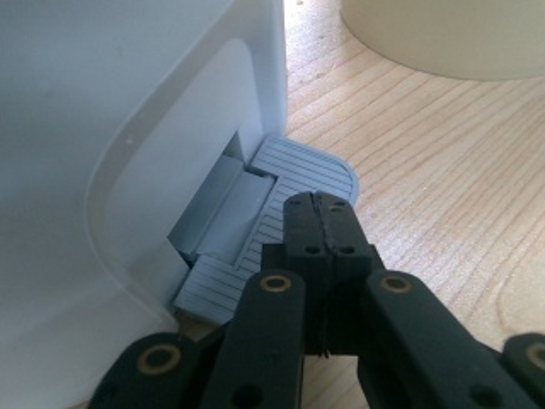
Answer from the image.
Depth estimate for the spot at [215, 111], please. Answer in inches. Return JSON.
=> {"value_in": 3.7}
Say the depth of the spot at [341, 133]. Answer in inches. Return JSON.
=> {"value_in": 6.0}
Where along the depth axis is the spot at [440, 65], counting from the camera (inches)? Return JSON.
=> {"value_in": 6.3}
